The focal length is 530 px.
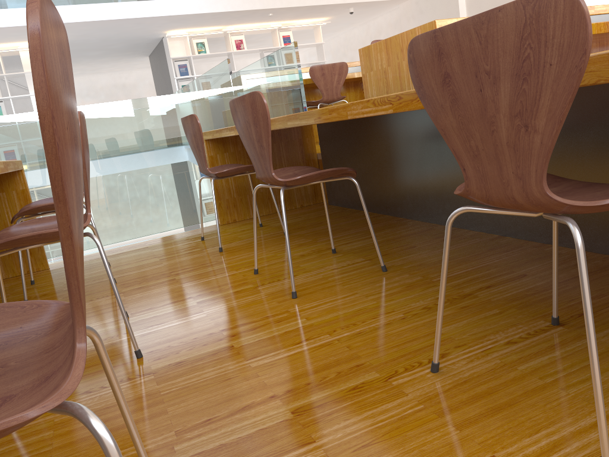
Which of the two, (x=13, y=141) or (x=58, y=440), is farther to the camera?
(x=13, y=141)

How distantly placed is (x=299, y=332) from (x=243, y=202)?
6.85 ft

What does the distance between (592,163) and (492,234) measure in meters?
0.56

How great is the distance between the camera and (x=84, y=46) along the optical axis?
8704 mm

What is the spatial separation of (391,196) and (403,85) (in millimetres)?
625

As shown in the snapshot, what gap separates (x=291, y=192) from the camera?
11.8ft

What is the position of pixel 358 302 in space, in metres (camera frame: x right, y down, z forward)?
(0.17, 0.23, 1.64)

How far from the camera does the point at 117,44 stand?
9.03 meters

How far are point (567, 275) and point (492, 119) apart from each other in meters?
0.95

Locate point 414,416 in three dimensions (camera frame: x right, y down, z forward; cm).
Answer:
(21, 36, 100)

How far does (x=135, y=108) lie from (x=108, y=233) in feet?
16.2

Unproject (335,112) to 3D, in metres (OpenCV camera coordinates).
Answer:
(0.10, -0.36, 1.65)

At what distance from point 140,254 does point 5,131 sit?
0.99 meters

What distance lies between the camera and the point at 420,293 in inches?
64.6

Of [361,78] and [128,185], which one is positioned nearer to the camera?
[128,185]

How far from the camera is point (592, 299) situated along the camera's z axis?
54.8 inches

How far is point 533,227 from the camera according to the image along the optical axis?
1.98 meters

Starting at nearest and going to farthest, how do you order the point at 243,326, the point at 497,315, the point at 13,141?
the point at 497,315, the point at 243,326, the point at 13,141

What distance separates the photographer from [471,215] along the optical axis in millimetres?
2276

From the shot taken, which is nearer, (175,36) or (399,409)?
(399,409)

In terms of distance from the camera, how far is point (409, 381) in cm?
113

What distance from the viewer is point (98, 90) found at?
479 inches

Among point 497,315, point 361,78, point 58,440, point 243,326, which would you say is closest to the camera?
point 58,440
